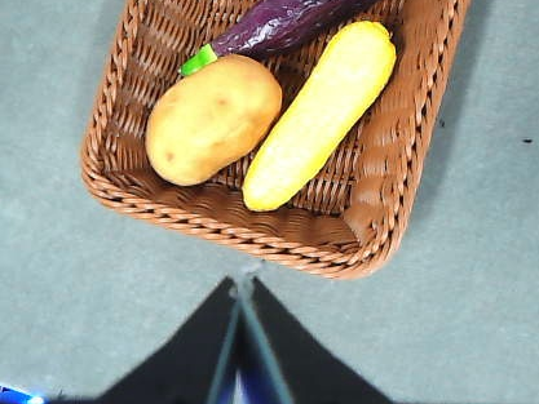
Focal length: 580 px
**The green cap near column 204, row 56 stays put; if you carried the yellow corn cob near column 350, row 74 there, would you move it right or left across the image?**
left

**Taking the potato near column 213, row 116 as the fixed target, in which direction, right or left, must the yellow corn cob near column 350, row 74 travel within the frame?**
left

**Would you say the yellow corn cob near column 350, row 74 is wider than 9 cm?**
no

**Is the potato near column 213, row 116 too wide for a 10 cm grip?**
no

